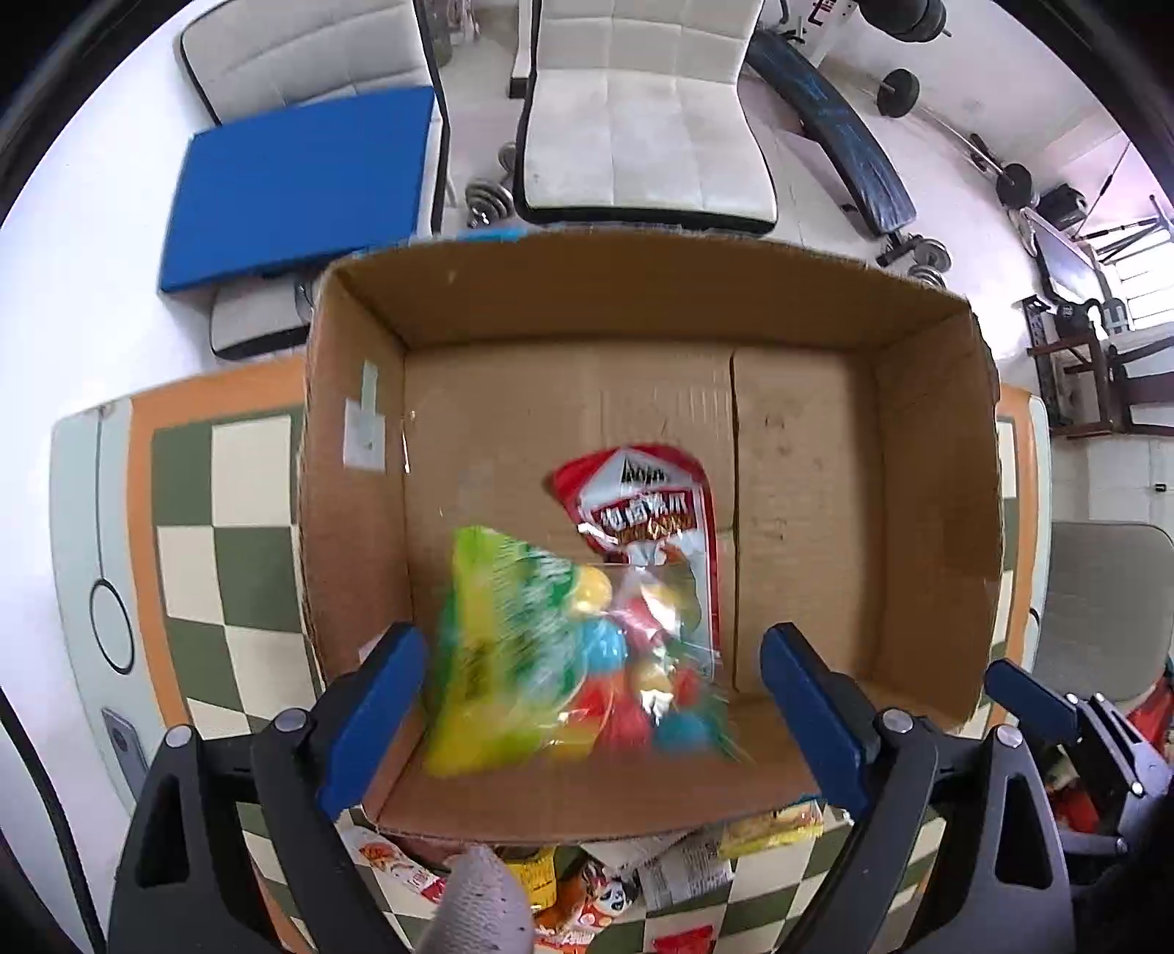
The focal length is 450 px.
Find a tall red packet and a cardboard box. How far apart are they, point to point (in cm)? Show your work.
Tall red packet: pixel (642, 505), depth ≈ 25.7 cm
Cardboard box: pixel (833, 392), depth ≈ 26.9 cm
Difference in the image plane ≈ 15.7 cm
Depth difference = 26.9 - 25.7 = 1.2 cm
Distance = √(difference in the image plane² + depth difference²) = √(15.7² + 1.2²) = 15.7 cm
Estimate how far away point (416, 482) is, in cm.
25.2
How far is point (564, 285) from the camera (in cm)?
19.0
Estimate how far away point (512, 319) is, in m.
0.225
